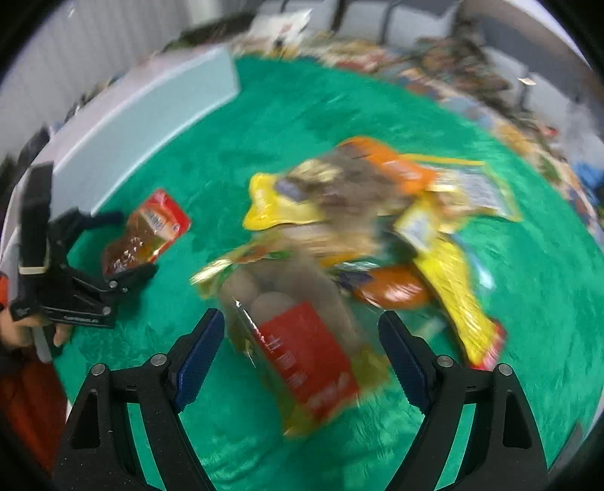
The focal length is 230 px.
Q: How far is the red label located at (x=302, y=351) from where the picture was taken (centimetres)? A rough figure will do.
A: Somewhere near 12 cm.
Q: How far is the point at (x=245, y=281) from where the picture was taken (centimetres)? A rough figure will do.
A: Somewhere near 14 cm.
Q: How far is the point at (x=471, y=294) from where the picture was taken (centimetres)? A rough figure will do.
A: Somewhere near 14 cm.
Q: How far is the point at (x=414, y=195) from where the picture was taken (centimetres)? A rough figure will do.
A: Somewhere near 17 cm.
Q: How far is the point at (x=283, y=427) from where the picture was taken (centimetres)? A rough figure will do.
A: Somewhere near 13 cm.
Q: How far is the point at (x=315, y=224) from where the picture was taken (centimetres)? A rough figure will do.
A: Somewhere near 18 cm.
